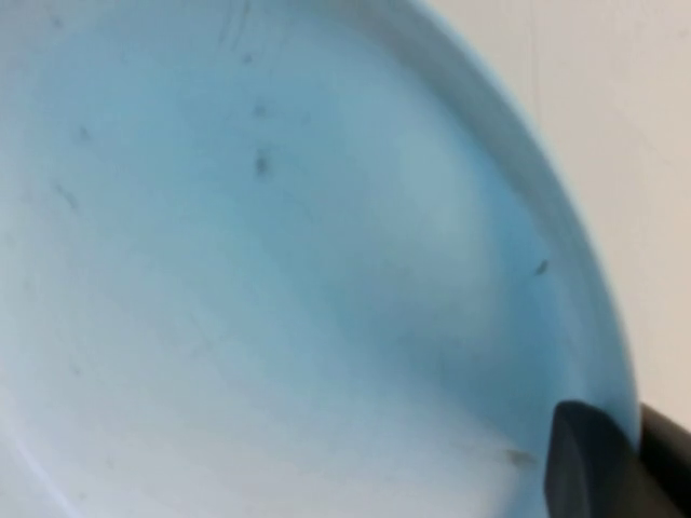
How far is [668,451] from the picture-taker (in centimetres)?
9.4

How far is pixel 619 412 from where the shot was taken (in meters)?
0.108

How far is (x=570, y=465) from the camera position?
100 mm

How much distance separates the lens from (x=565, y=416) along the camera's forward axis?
0.108 meters

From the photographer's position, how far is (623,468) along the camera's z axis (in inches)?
3.51

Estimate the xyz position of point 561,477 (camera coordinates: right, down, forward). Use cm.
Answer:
(3.6, 3.4, 10.7)

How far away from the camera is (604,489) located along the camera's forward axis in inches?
3.34

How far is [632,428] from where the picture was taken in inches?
3.97

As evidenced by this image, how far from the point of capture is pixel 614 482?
0.283 feet

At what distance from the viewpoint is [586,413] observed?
0.106 m
